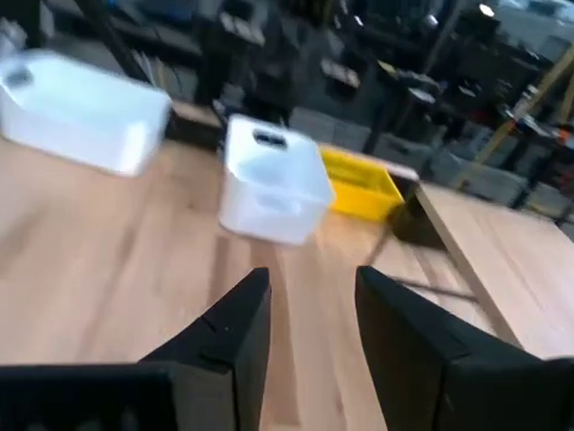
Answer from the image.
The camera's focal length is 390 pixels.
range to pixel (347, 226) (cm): 62
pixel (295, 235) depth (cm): 51
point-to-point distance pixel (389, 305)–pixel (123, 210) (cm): 45
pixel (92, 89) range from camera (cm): 56
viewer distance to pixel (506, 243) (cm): 39
